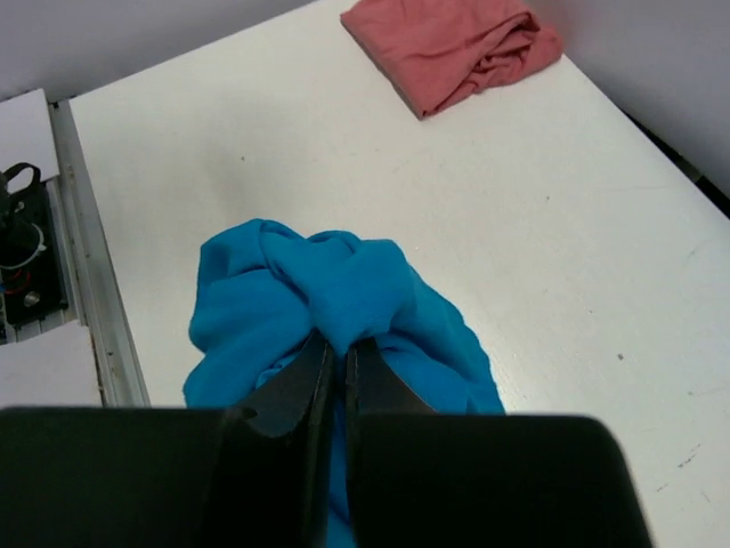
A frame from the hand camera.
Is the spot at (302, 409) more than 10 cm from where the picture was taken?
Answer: No
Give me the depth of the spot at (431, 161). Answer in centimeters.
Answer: 59.4 cm
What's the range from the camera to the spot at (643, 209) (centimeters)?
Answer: 54.1 cm
